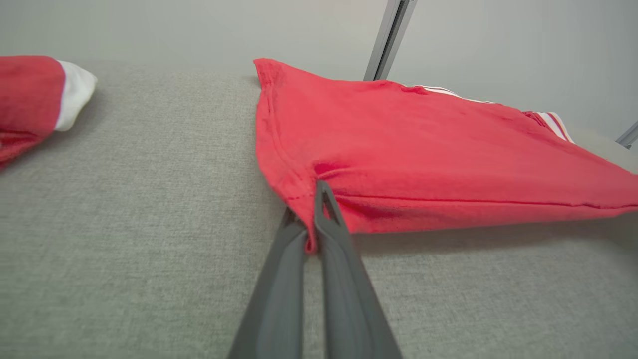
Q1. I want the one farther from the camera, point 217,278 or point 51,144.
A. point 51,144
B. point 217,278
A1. A. point 51,144

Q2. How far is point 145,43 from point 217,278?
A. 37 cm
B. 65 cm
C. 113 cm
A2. B. 65 cm

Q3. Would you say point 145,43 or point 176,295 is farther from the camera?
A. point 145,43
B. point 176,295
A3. A. point 145,43

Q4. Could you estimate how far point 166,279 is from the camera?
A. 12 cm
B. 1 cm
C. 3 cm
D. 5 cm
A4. A. 12 cm

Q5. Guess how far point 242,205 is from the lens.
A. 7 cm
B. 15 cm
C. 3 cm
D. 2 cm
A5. B. 15 cm

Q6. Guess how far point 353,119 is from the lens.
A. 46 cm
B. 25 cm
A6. B. 25 cm

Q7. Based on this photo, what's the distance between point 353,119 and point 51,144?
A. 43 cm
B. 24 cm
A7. B. 24 cm

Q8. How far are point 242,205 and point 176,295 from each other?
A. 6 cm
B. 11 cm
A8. A. 6 cm

